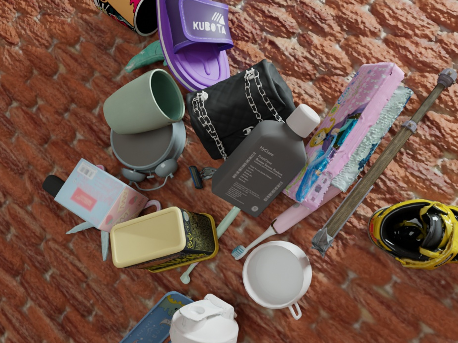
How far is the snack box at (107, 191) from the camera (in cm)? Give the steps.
Edge pixels: (70, 173), (137, 216)
Real size across the view ≈ 12.6 cm
Apparent size = √((137 - 70)² + (216 - 173)²) = 80 px
Focal length ≈ 450 px
Depth = focal length × real size / apparent size = 450 × 12.6 / 80 = 70.9 cm
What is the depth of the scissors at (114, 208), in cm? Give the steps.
Edge pixels: (82, 159), (157, 210)
Real size across the view ≈ 15.4 cm
Apparent size = √((157 - 82)² + (210 - 159)²) = 91 px
Depth = focal length × real size / apparent size = 450 × 15.4 / 91 = 76.2 cm
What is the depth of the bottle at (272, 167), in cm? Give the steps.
Edge pixels: (312, 109), (228, 202)
Real size across the view ≈ 17.6 cm
Apparent size = √((312 - 228)² + (202 - 109)²) = 125 px
Depth = focal length × real size / apparent size = 450 × 17.6 / 125 = 63.4 cm
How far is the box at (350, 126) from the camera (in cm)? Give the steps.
Edge pixels: (390, 62), (293, 200)
Real size across the view ≈ 24.2 cm
Apparent size = √((390 - 293)² + (200 - 62)²) = 169 px
Depth = focal length × real size / apparent size = 450 × 24.2 / 169 = 64.4 cm
